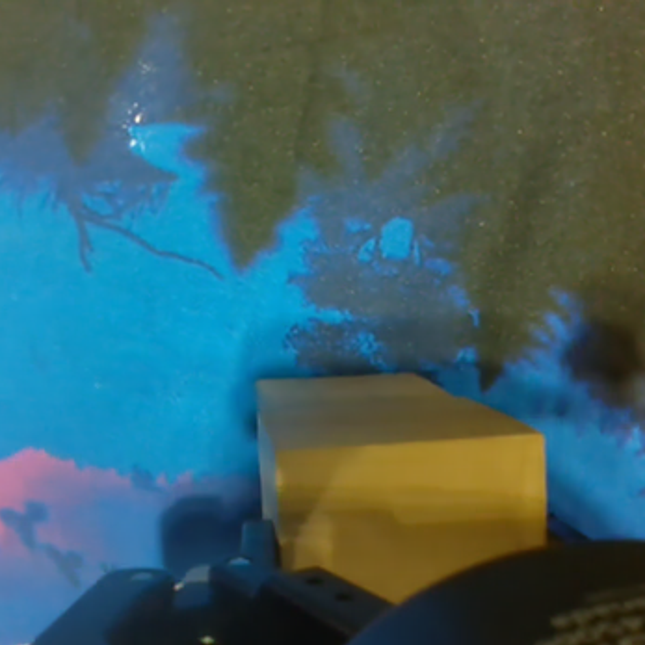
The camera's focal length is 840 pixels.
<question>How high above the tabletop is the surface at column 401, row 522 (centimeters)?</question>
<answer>Its height is 11.7 centimetres.</answer>
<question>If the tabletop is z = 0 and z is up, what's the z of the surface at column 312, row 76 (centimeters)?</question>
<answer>It's 0.0 centimetres up.</answer>
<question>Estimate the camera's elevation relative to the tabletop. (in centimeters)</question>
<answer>The camera is at 29.4 centimetres.</answer>
